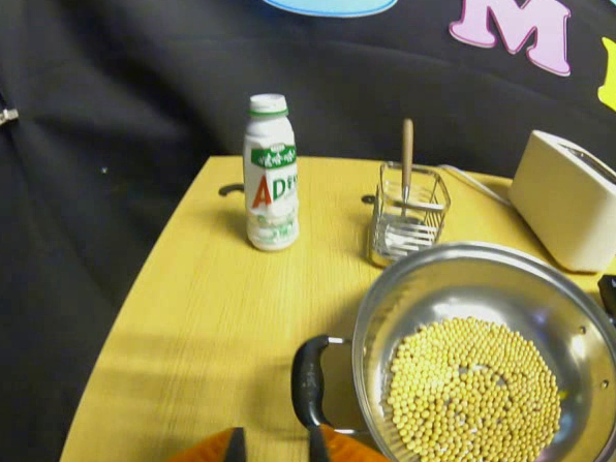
> how far apart the wooden table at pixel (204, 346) and the steel pot at pixel (441, 289)
9.5 inches
> open gripper how much for the milk bottle?
2.1 inches
> What's the range from the camera to the milk bottle?
12.3 inches
> How far away from the viewer does the wooden stick sit?
14.0 inches
